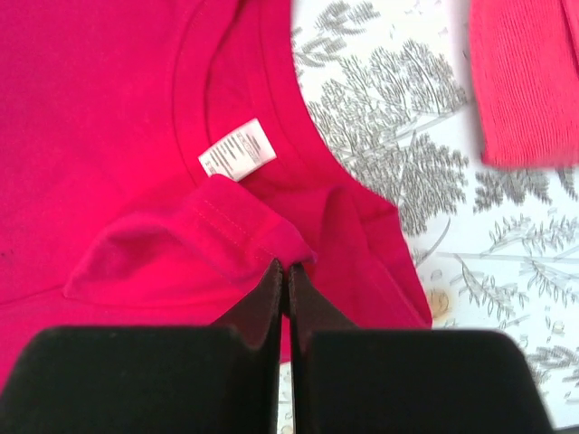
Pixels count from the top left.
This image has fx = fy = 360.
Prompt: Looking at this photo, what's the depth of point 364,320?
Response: 20.6 cm

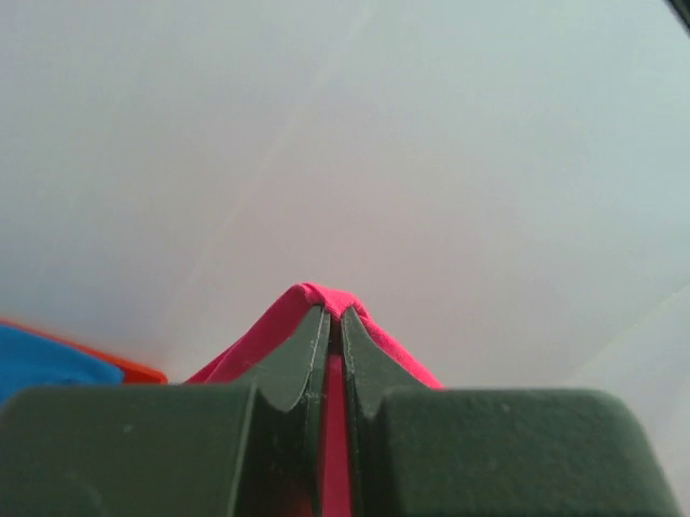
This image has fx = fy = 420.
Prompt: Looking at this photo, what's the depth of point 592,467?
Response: 3.0 cm

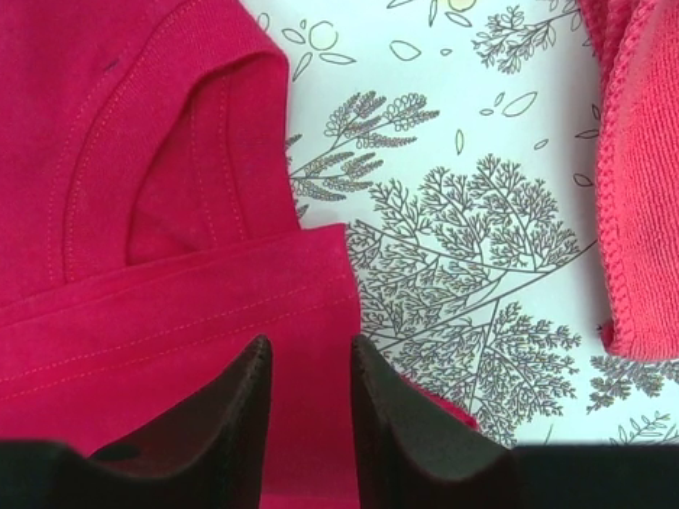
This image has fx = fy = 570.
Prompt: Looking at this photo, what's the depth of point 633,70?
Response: 14.9 cm

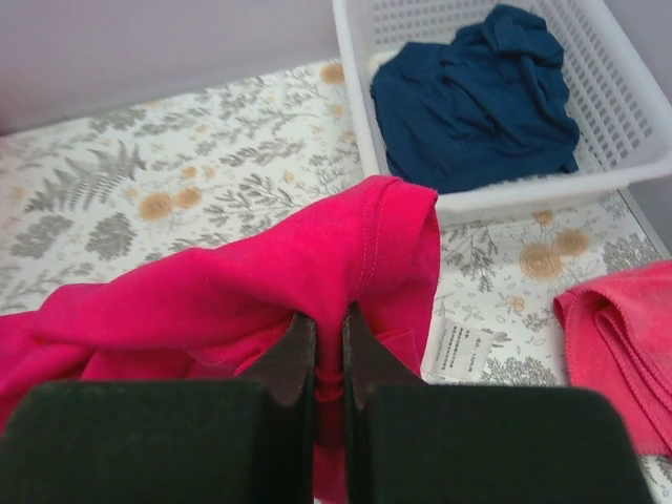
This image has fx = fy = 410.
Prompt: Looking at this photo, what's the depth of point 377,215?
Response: 13.3 cm

